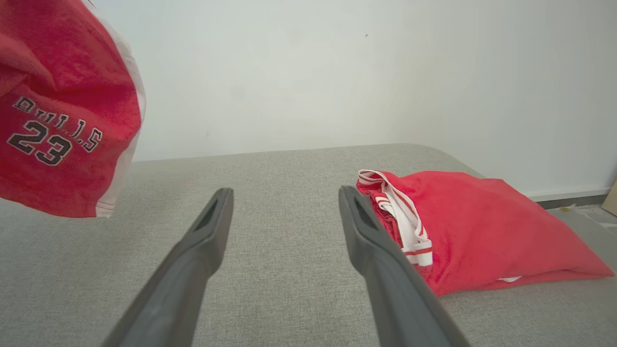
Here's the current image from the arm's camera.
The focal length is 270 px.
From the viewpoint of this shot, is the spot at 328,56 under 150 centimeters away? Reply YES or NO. YES.
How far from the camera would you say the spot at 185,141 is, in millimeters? The z-distance from the camera to the spot at 185,141 is 637 millimeters.
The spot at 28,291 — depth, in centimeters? Looking through the camera, the spot at 28,291 is about 21.2 centimeters away.
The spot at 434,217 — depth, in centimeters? The camera is separated from the spot at 434,217 by 27.0 centimeters.
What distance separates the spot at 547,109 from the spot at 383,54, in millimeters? The segment joining the spot at 547,109 and the spot at 383,54 has a length of 471 millimeters.
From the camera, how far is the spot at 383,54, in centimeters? Looking through the camera, the spot at 383,54 is about 60.5 centimeters away.
